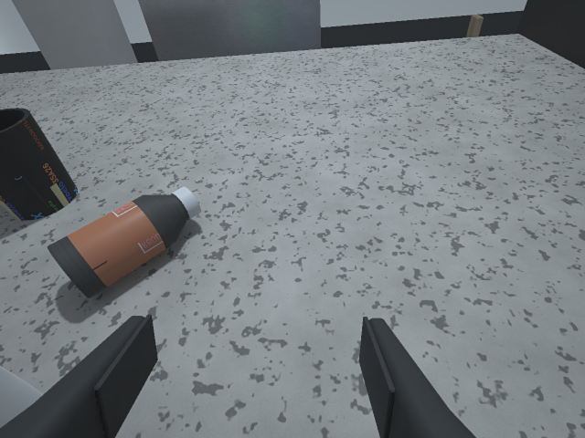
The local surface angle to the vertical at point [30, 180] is 2 deg.
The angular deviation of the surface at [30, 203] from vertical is 3 deg.
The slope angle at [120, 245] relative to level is 58 deg.
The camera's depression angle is 43 deg.
